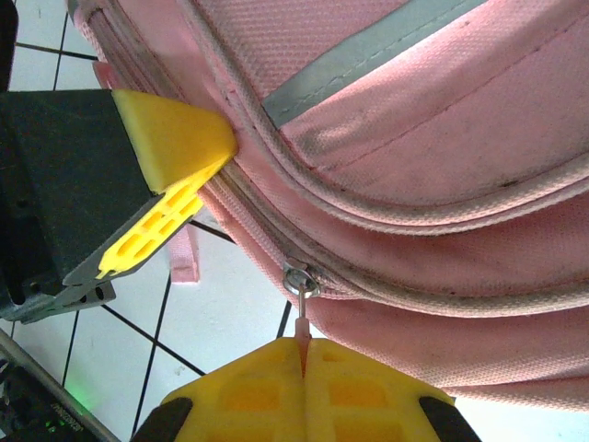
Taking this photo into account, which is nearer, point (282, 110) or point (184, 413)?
point (184, 413)

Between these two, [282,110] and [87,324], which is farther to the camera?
[87,324]

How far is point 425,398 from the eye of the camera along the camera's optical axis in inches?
2.44

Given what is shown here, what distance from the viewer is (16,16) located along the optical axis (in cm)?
15.4

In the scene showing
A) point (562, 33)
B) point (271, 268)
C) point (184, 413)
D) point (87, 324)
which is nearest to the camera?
point (184, 413)

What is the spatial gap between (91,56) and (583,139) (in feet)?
1.183

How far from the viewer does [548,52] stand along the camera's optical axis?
3.85 inches

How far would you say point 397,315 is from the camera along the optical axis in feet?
0.411

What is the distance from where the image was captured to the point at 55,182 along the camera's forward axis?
10.2 cm

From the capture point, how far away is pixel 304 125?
4.56 inches

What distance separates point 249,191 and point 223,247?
4.77 inches

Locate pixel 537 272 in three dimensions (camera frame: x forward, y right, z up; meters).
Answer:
(0.103, 0.070, -0.014)

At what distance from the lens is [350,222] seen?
11.7 centimetres

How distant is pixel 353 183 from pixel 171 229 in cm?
7.5

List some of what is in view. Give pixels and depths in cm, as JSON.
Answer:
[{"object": "grey strip", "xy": [369, 55], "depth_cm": 10.5}]

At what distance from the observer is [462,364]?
0.371ft

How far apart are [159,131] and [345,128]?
0.057 m

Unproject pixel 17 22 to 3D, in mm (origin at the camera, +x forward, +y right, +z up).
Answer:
(156, -120, 87)
